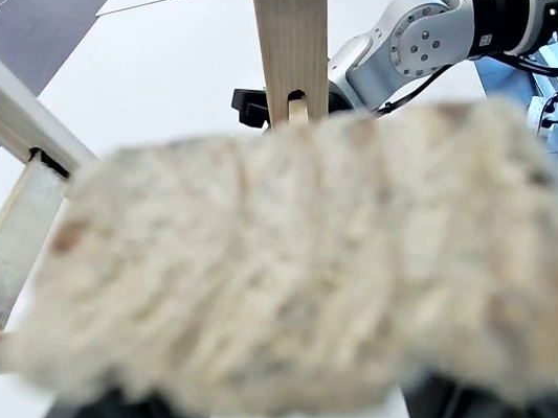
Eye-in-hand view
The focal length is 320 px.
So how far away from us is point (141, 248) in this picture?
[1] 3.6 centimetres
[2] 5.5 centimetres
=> 2
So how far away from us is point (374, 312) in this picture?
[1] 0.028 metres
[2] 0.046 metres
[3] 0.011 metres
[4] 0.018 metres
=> 2
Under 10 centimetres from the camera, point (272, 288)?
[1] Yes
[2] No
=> 1
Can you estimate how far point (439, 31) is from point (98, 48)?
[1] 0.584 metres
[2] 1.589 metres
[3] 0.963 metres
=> 1
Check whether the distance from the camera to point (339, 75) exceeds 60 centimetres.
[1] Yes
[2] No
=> 2
